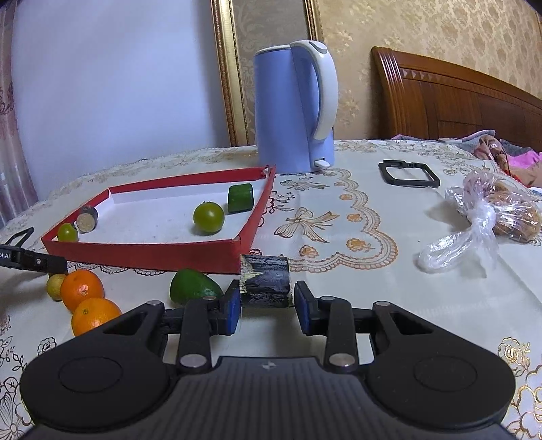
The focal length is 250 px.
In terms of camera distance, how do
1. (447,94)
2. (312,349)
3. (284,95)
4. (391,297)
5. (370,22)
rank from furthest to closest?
(447,94)
(370,22)
(284,95)
(391,297)
(312,349)

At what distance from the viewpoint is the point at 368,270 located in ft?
0.65

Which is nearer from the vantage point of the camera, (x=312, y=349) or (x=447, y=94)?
(x=312, y=349)

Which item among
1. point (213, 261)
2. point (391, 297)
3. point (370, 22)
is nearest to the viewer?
point (391, 297)

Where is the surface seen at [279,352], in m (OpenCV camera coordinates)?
(0.007, 0.077, 0.142)

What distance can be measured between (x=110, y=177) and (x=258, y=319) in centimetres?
68.8

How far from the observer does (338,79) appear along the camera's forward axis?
899 mm

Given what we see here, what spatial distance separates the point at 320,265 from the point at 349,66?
1010 mm

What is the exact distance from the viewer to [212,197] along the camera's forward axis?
1.209ft

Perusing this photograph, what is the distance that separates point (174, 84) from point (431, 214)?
105.2 centimetres

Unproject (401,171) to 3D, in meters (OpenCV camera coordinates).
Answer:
(0.234, -0.097, 0.396)

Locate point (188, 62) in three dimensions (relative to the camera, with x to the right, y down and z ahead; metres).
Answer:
(-0.334, -0.683, 0.861)

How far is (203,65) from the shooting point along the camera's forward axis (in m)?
0.87

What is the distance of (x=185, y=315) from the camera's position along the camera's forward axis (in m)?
0.08

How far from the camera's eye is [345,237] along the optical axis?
0.25 m

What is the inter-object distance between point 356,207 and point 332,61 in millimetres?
223

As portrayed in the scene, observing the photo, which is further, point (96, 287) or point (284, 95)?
point (284, 95)

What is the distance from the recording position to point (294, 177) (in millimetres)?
419

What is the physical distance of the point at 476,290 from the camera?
150 mm

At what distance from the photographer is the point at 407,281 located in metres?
0.18

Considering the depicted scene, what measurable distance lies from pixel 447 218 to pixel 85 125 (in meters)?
1.37

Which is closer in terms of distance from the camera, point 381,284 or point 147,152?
point 381,284

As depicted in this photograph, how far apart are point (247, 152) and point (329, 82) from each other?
342mm
